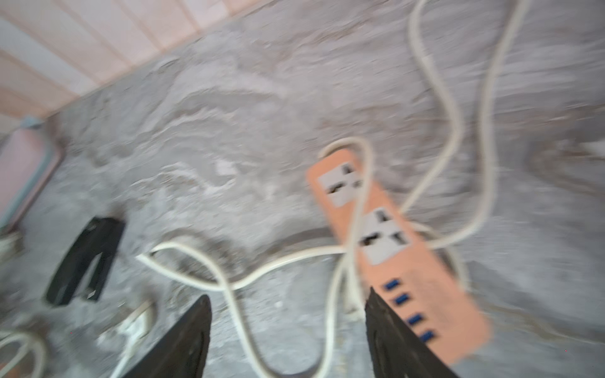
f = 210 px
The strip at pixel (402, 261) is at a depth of 15.5 centimeters.
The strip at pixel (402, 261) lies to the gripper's right.
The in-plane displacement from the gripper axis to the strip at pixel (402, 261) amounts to 8.2 centimeters to the right and 2.8 centimeters down.
